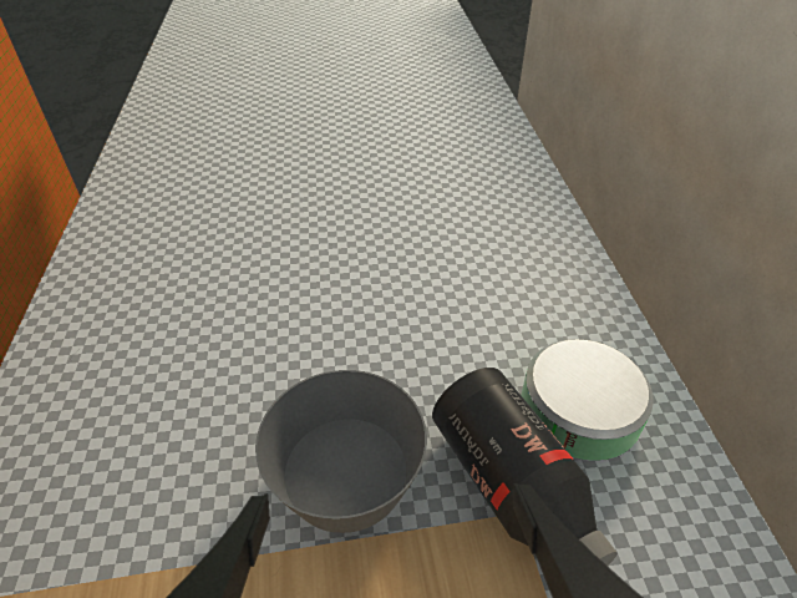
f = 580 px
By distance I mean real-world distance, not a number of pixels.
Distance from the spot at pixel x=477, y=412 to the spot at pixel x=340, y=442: 0.100 m
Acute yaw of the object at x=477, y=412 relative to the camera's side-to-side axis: 63°
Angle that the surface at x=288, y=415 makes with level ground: 75°
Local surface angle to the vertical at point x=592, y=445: 0°
